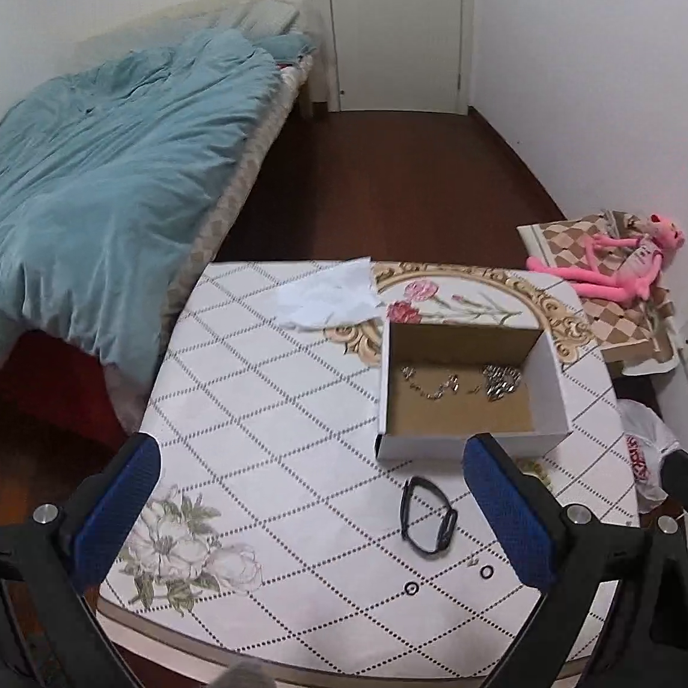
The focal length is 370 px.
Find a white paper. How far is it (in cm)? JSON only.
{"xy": [338, 295], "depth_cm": 47.2}
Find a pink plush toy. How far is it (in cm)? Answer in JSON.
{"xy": [622, 287], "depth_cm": 69.0}
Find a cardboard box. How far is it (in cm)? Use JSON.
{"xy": [528, 423], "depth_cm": 34.1}
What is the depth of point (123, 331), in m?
0.40
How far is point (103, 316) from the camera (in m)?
0.39
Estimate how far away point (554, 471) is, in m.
0.30
